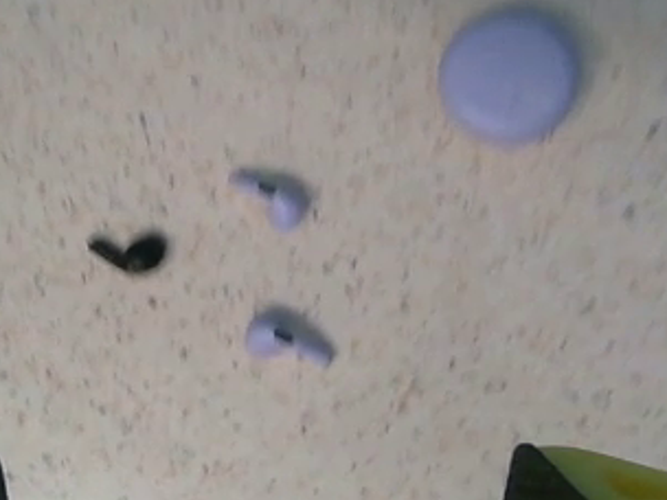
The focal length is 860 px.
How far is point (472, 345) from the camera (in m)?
0.312
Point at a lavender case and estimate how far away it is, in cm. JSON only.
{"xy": [510, 73], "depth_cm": 30.6}
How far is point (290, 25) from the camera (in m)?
0.348
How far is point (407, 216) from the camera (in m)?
0.325
